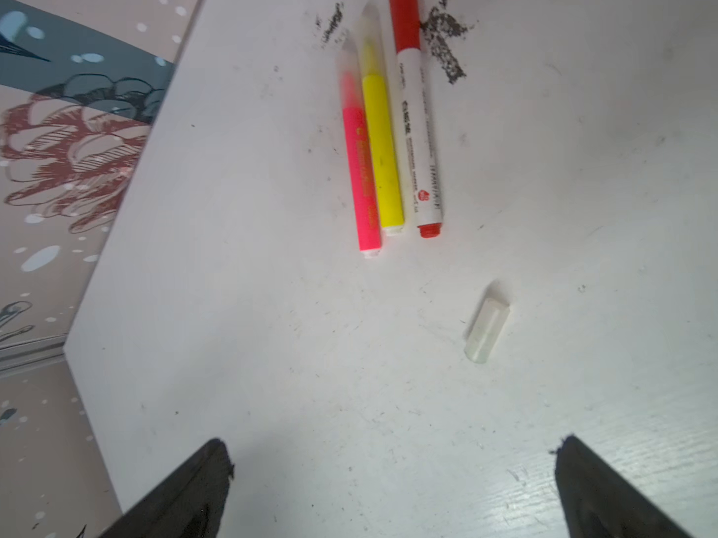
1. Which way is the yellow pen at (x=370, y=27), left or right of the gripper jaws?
left
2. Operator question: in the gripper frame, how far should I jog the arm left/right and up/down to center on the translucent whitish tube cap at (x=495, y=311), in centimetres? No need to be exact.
right by 6, down by 2
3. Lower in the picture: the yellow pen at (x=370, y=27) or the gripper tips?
the gripper tips
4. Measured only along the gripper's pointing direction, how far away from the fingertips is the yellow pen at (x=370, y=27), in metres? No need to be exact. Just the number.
0.21
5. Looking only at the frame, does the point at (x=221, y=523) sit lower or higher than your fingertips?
lower
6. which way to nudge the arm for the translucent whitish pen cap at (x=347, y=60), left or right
left
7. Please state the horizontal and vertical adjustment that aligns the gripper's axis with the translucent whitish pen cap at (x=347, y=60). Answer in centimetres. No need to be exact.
left by 3, up by 10
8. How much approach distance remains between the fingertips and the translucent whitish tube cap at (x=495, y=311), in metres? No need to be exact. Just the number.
0.10
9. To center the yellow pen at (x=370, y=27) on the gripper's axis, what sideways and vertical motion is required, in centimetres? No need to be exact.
left by 2, up by 12
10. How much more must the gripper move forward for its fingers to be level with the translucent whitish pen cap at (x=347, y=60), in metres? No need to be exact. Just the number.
0.21
